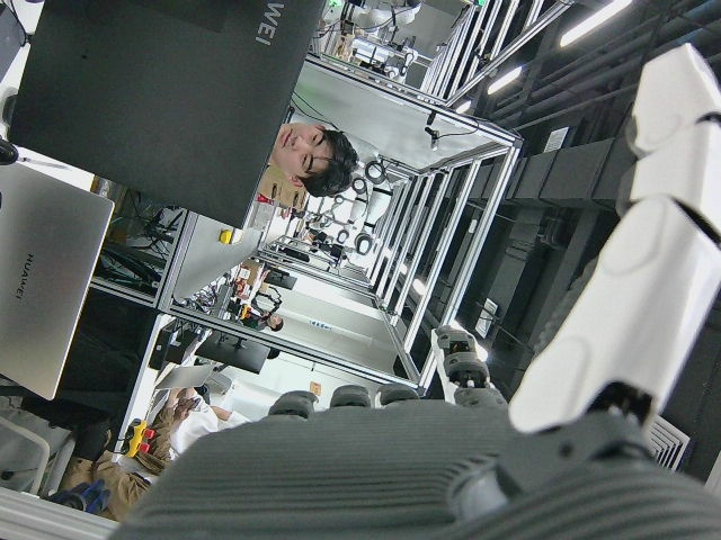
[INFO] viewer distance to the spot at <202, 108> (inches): 24.3
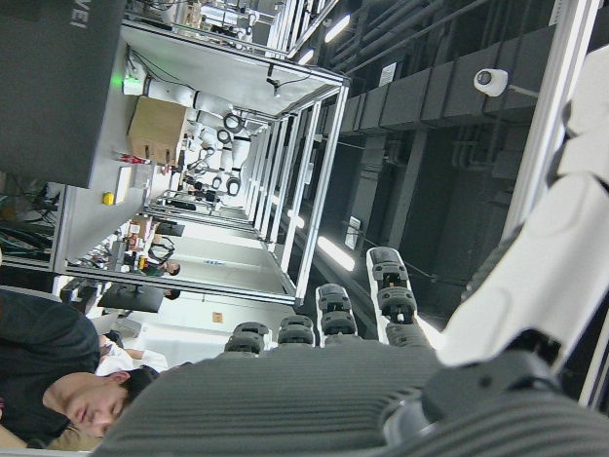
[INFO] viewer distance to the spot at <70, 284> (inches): 86.7
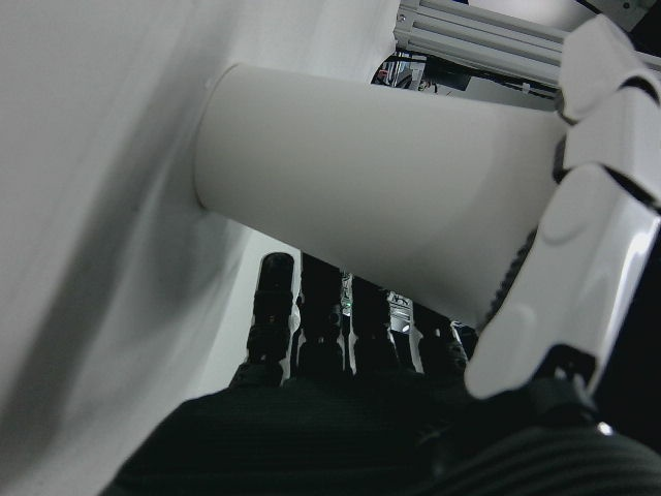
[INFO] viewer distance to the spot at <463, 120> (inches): 4.7
